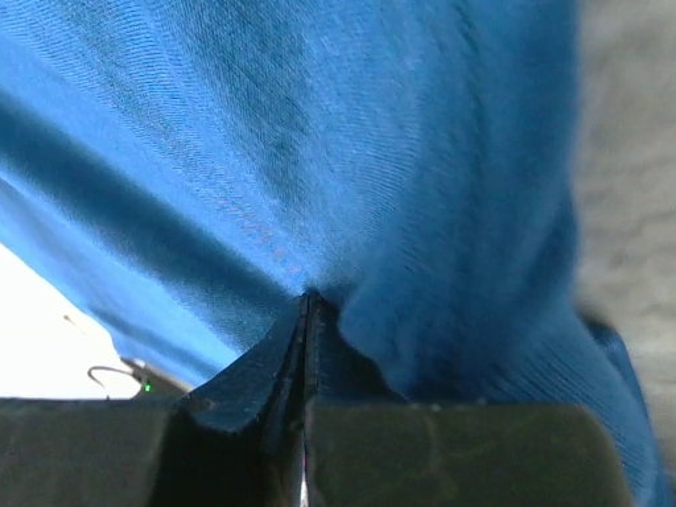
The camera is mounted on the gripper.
Q1. depth of pixel (x=239, y=36)
1: 7.9 centimetres
2: 4.2 centimetres
A1. 1

Q2. How far from the camera would you say pixel (x=617, y=413) is?
1: 33.7 centimetres
2: 8.9 centimetres
3: 17.4 centimetres
A2. 2

Q3. Is pixel (x=136, y=214) more distant from the camera than 10 centimetres?
1: No
2: Yes
A3. 2

Q4. I'd like the distance from the camera to pixel (x=415, y=469).
1: 3.1 centimetres
2: 1.4 centimetres
3: 6.8 centimetres
4: 14.9 centimetres
A4. 1

